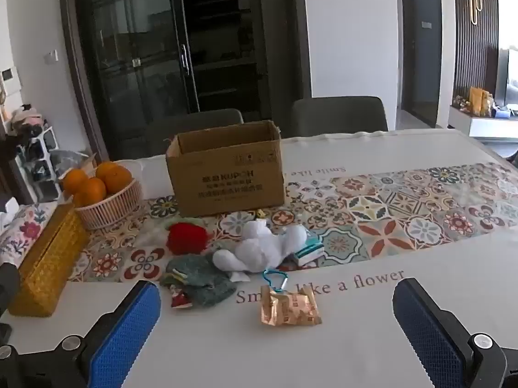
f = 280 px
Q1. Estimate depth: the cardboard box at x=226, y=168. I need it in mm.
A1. 554

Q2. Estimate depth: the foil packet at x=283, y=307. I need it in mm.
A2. 373

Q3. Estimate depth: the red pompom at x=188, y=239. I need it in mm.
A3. 486

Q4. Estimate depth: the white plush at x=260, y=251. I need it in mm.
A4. 442

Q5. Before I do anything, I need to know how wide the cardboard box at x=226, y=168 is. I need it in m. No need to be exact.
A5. 0.23

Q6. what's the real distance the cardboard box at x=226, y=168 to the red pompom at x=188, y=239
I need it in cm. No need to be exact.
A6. 16

